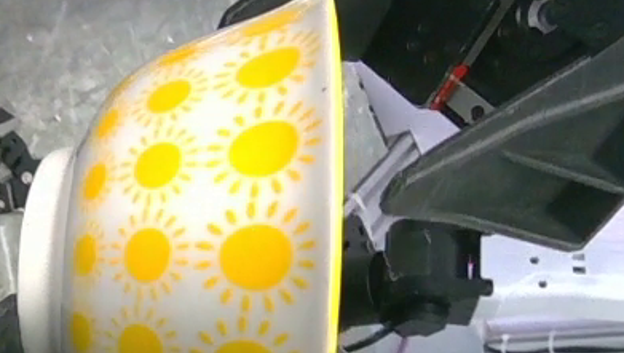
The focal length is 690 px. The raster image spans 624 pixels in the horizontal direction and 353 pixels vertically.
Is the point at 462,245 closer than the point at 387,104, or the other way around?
the point at 462,245

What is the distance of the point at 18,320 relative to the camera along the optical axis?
0.117m

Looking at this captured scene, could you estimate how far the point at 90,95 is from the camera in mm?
467

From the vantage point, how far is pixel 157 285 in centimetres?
9.9

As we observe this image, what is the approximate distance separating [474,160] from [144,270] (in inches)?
4.66

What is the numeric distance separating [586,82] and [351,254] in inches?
18.04

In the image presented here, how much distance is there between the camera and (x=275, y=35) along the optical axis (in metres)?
0.113

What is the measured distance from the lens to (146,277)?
10.0cm

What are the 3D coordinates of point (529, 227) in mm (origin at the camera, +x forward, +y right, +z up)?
(227, 65, -16)

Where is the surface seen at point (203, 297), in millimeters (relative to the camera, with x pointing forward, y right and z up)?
(97, -16, -17)

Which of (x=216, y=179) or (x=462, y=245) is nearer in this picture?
(x=216, y=179)

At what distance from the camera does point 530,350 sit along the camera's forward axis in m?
0.868

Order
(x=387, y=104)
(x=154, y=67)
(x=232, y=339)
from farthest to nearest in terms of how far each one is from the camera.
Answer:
1. (x=387, y=104)
2. (x=154, y=67)
3. (x=232, y=339)

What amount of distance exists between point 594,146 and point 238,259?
159 millimetres

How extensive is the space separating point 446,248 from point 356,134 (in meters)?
0.251

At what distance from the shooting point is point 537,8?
0.859 ft

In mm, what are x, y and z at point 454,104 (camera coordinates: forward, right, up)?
(279, 52, 27)

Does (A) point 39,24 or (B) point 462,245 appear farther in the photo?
(B) point 462,245

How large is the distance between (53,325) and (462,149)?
12.0cm

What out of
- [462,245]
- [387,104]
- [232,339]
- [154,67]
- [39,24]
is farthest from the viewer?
[387,104]

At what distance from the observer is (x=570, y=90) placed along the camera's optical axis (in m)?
0.201

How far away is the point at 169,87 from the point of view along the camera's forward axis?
0.116 m

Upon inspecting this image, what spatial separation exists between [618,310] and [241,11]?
15.81 inches
